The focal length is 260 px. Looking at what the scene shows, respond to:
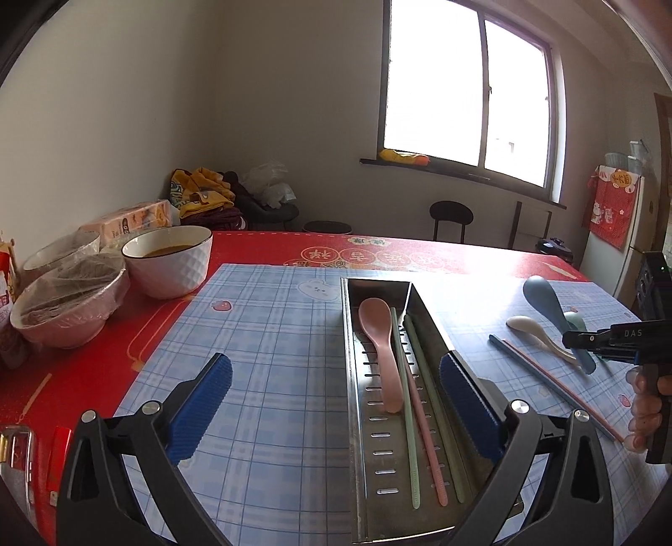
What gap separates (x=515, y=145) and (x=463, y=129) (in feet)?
1.486

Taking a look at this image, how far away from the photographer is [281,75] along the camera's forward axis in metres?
0.974

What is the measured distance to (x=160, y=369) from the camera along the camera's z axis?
19.6cm

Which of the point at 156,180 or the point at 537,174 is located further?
the point at 537,174

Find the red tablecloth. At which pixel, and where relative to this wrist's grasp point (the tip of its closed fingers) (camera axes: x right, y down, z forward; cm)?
(252,248), offset (-16.4, -9.7, 37.2)

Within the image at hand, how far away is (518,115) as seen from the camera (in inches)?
45.21

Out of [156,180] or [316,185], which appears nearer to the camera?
[156,180]

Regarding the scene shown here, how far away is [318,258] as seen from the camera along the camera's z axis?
0.471 m

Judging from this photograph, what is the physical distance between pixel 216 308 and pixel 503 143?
1814mm

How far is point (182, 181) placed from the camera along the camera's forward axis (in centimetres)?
78.8

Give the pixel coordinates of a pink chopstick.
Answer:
[567,389]

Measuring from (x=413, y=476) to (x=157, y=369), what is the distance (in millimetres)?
236

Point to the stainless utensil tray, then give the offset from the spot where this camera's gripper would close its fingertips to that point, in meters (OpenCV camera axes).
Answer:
[351,403], offset (0.011, 0.043, 0.018)

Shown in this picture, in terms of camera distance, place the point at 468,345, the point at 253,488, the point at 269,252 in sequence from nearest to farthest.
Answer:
the point at 253,488, the point at 468,345, the point at 269,252

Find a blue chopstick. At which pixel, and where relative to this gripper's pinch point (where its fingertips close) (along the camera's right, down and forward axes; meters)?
(529, 368), offset (0.219, 0.065, 0.085)

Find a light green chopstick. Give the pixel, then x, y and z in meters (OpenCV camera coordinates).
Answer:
(411, 435), at (0.057, 0.115, 0.159)

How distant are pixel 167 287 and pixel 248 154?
1.068 m

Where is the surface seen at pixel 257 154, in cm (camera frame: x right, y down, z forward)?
(-37.9, -61.6, 113.3)

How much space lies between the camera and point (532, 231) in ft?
4.397

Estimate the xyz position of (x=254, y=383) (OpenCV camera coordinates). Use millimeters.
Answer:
(-68, 90, 203)

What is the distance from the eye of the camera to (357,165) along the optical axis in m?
1.186

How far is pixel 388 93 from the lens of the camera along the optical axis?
3.660 feet
